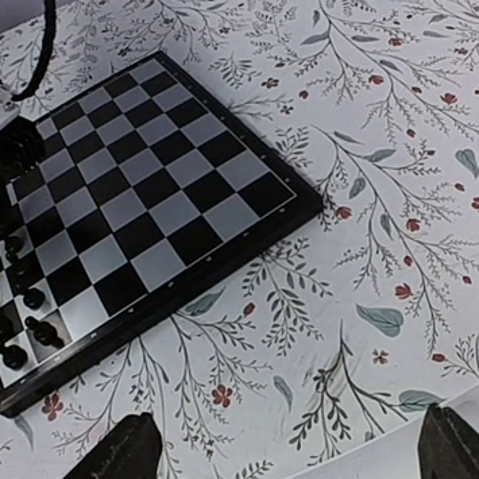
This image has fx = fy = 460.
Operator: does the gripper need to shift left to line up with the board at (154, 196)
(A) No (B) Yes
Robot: B
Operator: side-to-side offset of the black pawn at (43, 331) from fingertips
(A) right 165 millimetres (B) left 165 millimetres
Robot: B
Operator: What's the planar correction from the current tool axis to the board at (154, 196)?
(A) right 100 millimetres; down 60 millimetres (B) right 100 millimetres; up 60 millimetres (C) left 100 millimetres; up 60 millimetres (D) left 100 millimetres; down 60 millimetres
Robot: D
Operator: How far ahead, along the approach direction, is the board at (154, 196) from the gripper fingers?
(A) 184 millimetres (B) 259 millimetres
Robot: B
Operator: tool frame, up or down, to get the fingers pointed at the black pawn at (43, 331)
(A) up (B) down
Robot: B
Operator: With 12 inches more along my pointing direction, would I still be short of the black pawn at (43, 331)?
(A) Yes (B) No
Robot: B
